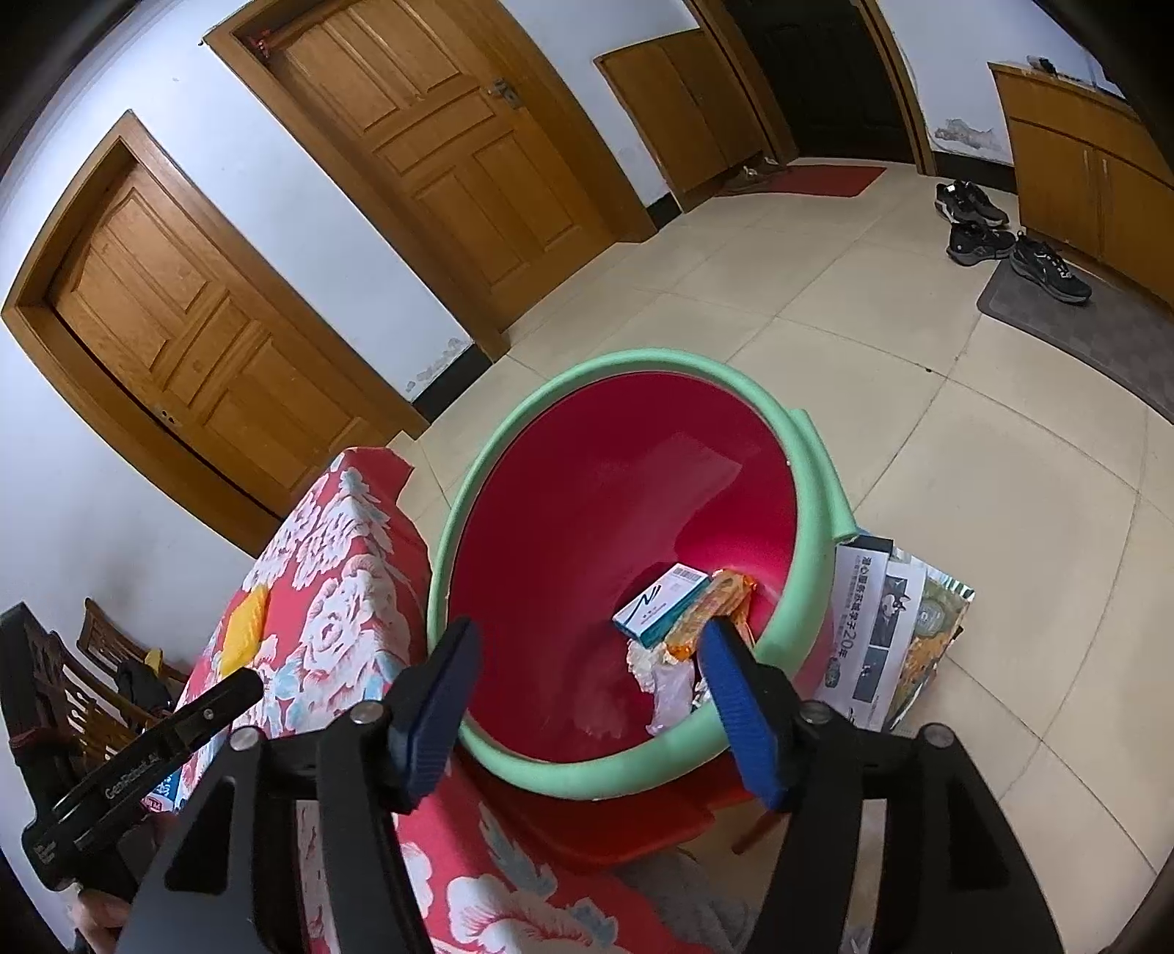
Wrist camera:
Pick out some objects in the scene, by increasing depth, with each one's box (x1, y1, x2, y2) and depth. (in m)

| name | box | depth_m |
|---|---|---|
| red plastic stool | [458, 749, 753, 873] | 0.194 |
| red floral tablecloth | [178, 448, 704, 954] | 0.279 |
| yellow cloth | [219, 584, 269, 678] | 0.319 |
| crumpled plastic wrapper | [646, 660, 696, 736] | 0.357 |
| orange snack wrapper | [665, 570, 756, 661] | 0.372 |

